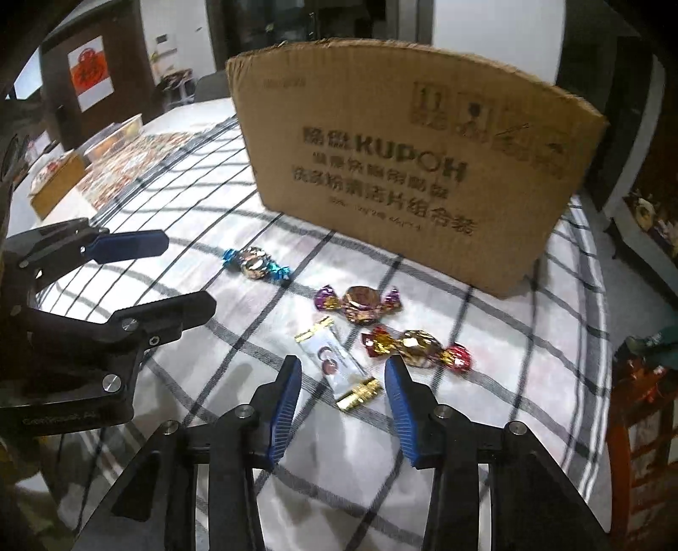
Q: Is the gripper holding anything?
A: No, the gripper at the bottom is open and doesn't appear to be holding anything.
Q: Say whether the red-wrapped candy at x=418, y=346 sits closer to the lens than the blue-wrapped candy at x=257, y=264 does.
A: yes
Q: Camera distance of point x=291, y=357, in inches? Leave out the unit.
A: 4.7
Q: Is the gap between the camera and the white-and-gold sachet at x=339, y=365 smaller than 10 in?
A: yes
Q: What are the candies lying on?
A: a checked tablecloth
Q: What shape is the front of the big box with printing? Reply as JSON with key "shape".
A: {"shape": "rectangle"}
